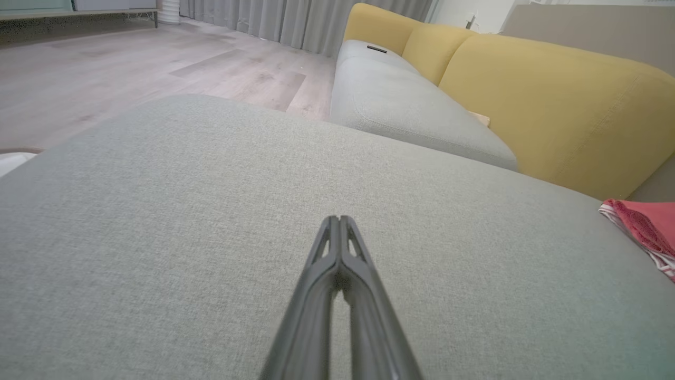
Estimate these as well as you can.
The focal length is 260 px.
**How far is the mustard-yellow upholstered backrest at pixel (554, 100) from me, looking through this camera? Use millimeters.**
Its depth is about 749 mm.

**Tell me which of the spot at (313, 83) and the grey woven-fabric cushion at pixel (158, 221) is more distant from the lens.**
The spot at (313, 83) is further away.

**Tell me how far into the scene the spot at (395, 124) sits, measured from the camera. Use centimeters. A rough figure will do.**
Maybe 70 cm.

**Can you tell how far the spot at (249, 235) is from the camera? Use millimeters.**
It's about 218 mm away.

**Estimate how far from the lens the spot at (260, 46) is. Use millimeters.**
The spot at (260, 46) sits about 2830 mm away.

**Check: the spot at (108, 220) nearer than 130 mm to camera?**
no

